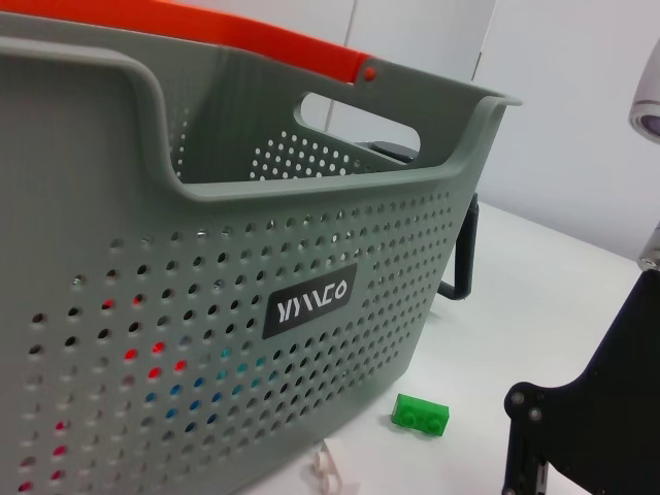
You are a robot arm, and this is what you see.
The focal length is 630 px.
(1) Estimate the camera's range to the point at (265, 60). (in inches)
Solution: The point at (265, 60) sits about 19.1 inches away.
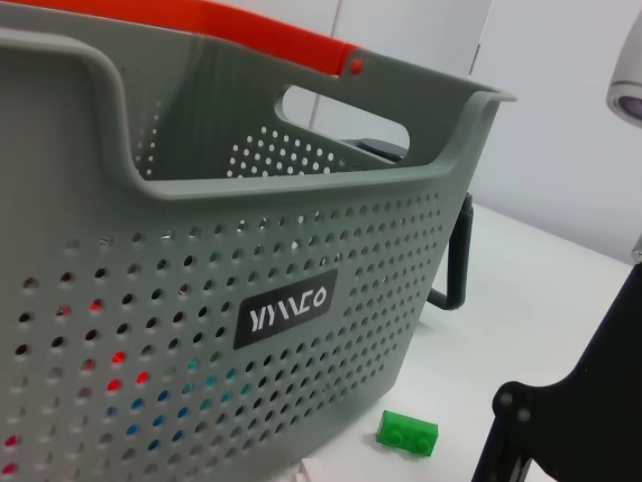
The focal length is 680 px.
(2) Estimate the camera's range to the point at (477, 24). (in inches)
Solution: The point at (477, 24) sits about 35.9 inches away.
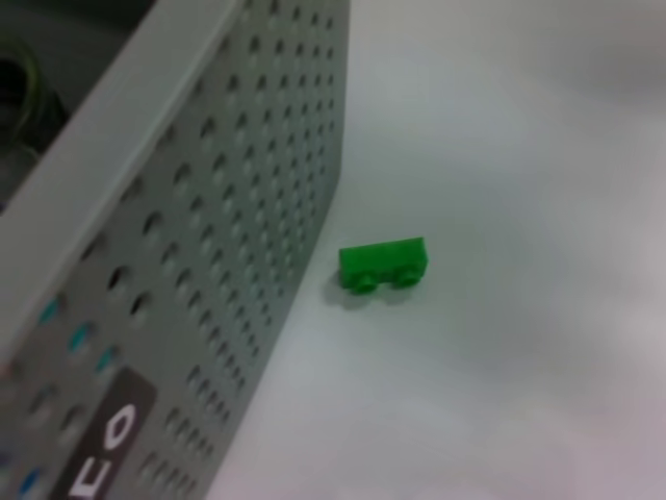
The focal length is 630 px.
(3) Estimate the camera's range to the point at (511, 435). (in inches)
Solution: The point at (511, 435) sits about 8.4 inches away.
